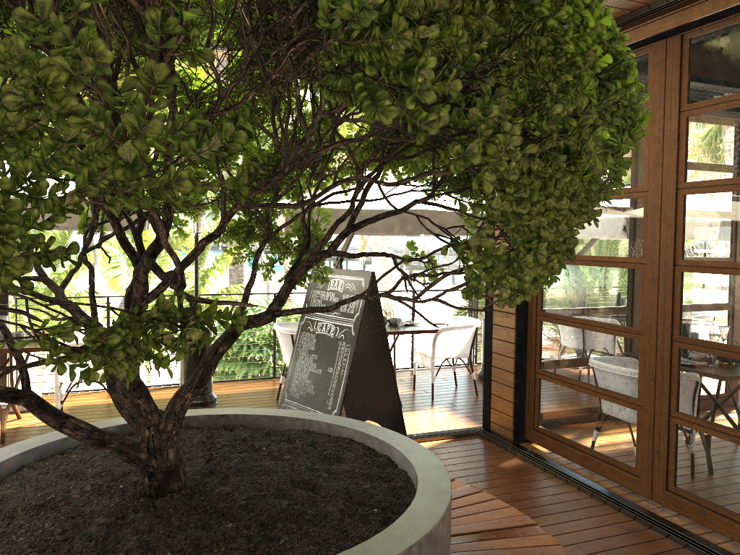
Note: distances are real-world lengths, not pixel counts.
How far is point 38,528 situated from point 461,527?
1458mm

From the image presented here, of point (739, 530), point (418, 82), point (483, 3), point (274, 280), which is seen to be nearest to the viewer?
point (418, 82)

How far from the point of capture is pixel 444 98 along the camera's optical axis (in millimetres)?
2320

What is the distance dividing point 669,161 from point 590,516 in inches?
84.8

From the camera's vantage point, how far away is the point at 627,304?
4154mm

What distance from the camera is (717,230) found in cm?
353

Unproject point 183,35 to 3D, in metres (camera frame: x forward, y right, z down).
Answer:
(0.72, -0.21, -0.26)

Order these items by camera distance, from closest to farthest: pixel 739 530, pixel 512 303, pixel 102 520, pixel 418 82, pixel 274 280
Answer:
pixel 418 82 → pixel 512 303 → pixel 102 520 → pixel 739 530 → pixel 274 280

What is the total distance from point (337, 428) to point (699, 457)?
2283mm

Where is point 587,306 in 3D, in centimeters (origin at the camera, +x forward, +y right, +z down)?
(450, 153, 29)

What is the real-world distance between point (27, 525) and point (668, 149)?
369cm

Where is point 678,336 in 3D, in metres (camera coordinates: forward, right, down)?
(3.77, 1.81, 0.42)

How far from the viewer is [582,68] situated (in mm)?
1022

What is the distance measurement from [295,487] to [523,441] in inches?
138

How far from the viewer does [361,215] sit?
5.19 meters

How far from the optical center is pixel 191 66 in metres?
0.71

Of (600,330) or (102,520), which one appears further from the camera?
(600,330)

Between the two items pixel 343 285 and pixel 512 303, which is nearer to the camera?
pixel 512 303

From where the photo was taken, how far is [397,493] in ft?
6.81

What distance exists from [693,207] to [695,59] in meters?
0.84

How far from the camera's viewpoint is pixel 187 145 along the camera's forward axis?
779mm

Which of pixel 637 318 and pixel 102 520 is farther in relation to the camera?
pixel 637 318

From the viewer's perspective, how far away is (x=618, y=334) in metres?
4.21
